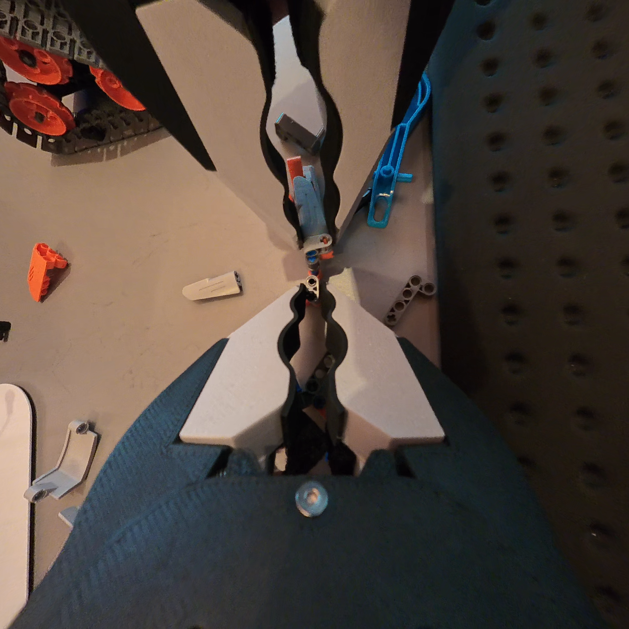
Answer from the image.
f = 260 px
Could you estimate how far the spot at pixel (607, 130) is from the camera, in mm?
Around 122 millimeters.
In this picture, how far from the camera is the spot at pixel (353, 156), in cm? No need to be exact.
Around 10 centimeters.
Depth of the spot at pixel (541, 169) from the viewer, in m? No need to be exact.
Around 0.13 meters.
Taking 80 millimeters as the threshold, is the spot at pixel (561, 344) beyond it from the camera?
Yes.
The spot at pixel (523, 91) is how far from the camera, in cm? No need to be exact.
Around 13 centimeters.
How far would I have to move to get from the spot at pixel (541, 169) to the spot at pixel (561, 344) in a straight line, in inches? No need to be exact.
Around 3 inches.
